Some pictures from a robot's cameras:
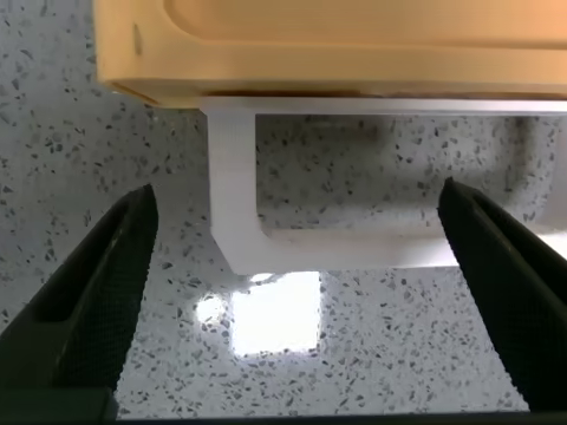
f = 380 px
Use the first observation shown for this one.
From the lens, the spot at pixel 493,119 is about 0.17 meters away.
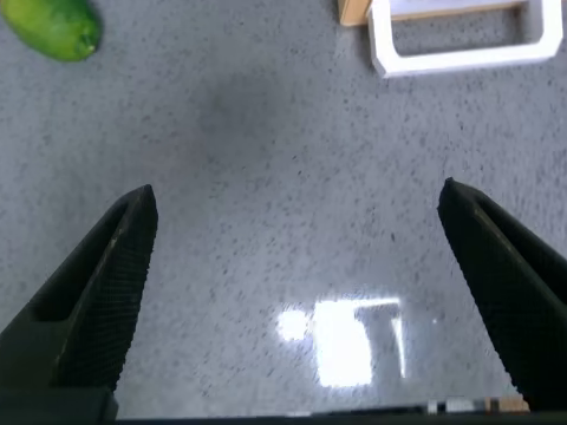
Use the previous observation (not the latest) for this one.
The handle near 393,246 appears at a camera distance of 0.13 meters.
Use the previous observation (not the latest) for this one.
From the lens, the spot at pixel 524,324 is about 0.08 meters away.
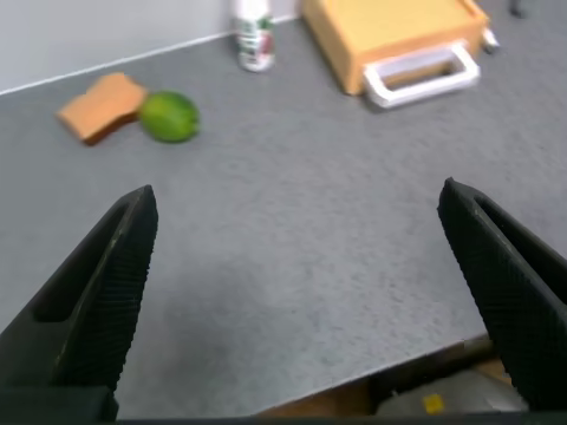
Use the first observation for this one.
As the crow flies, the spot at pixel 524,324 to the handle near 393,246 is 0.05 meters.
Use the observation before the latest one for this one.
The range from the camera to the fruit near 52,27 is 0.30 meters.
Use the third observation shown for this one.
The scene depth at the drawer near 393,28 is 0.52 meters.
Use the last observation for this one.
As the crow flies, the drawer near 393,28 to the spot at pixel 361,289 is 0.35 meters.
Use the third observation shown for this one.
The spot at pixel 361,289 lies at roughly 0.43 meters from the camera.
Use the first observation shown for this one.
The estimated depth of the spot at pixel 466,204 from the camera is 0.11 meters.
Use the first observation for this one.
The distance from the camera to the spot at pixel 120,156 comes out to 0.15 meters.
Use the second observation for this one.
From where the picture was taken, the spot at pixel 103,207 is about 0.35 meters away.
